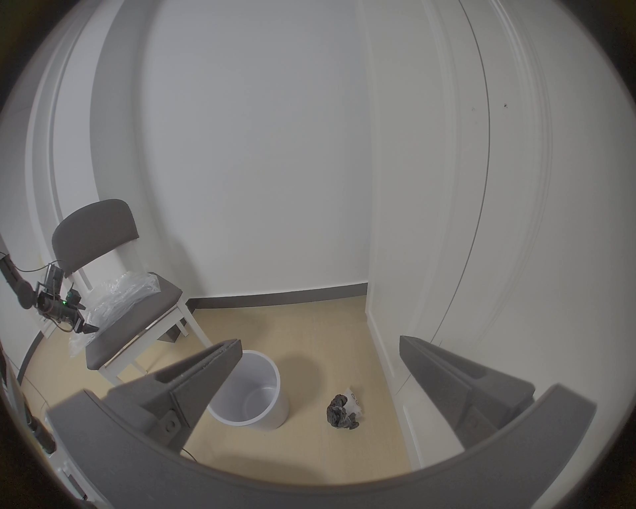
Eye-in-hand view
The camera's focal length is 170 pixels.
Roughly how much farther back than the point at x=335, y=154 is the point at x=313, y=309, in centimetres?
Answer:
29.8 centimetres
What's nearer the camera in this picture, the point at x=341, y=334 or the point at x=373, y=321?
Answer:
the point at x=373, y=321
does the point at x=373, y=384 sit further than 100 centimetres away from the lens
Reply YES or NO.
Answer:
NO
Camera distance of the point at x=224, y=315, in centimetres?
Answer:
92.6 centimetres
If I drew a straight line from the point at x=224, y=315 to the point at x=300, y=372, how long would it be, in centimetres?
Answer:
59.7 centimetres
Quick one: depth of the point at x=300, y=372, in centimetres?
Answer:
61.5 centimetres
